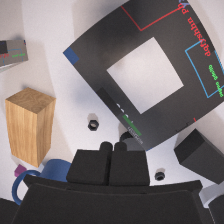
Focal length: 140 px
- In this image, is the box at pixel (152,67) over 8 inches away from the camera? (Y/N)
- N
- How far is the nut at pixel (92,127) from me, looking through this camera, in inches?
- Approximately 7.1 inches.
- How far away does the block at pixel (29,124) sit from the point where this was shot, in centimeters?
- Roughly 13.5 centimeters.
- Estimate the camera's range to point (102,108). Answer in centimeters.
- Somewhere near 17.1 centimeters.
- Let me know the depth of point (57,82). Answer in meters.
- It's 0.161 meters away.
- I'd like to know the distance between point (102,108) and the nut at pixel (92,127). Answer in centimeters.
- Roughly 3.0 centimeters.
